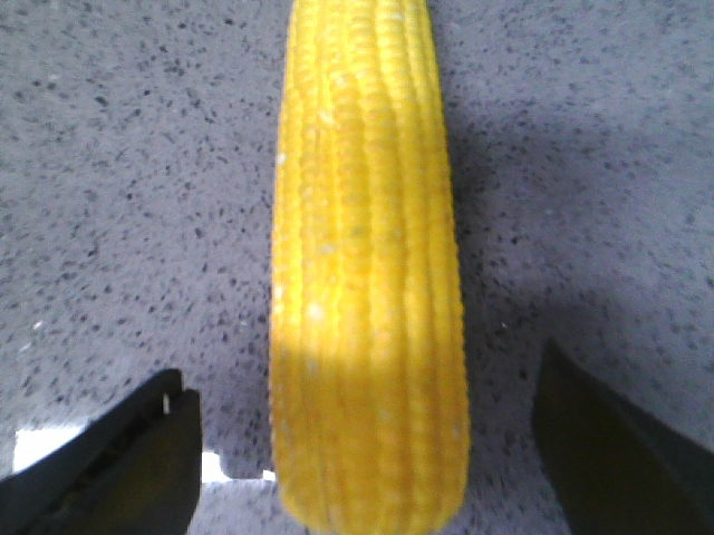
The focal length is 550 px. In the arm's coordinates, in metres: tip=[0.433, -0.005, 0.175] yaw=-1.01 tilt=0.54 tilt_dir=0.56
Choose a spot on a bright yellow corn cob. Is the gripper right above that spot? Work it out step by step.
Bright yellow corn cob: pixel (370, 406)
Spot straight below the gripper: (367, 400)
Error right in the picture ≈ 0.001 m
Error up in the picture ≈ -0.001 m
Picture right, in the arm's axes = (cos(yaw), sin(yaw)) = (cos(-1.01), sin(-1.01)) = (0.532, -0.847)
Picture up, in the arm's axes = (-sin(yaw), cos(yaw)) = (0.847, 0.532)
Move = error right × picture right + error up × picture up = 0.001 × (0.532, -0.847) + (-0.001) × (0.847, 0.532) = (0.000, -0.001) m
New position = tip + move = (0.433, -0.005) + (0.000, -0.001) = (0.433, -0.006) m
Distance to move = √(0.000² + (-0.001)²) = 0.001 m
Lined up (within 0.02 m)? 0.001 < 0.02, so yes
